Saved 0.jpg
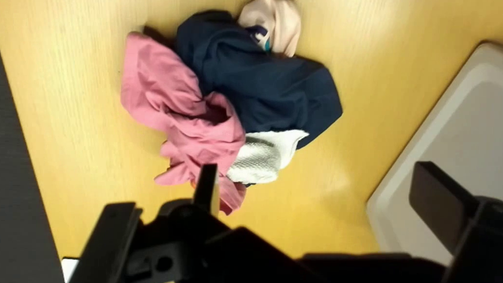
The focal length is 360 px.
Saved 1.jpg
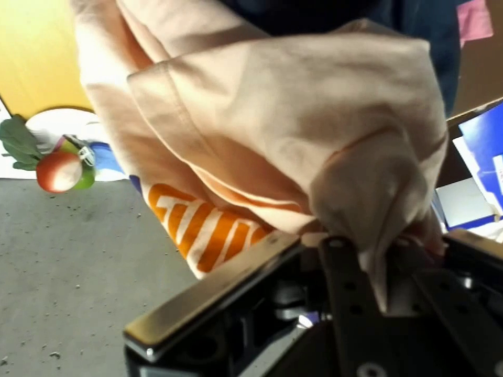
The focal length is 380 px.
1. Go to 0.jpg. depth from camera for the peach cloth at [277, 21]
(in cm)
50.1 cm.
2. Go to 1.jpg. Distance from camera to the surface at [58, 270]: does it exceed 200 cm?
Nope.
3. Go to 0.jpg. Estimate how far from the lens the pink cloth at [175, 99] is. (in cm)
47.9 cm.
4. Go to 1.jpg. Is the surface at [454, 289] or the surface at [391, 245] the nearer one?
The surface at [454, 289].
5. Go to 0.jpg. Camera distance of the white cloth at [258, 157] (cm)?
54.1 cm.
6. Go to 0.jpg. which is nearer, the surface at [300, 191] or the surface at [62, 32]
The surface at [62, 32].
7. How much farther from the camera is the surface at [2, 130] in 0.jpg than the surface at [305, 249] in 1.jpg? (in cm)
140.1 cm.
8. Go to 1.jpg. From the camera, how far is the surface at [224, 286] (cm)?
10.4 cm.
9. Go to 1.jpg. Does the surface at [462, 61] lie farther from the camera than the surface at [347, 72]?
Yep.
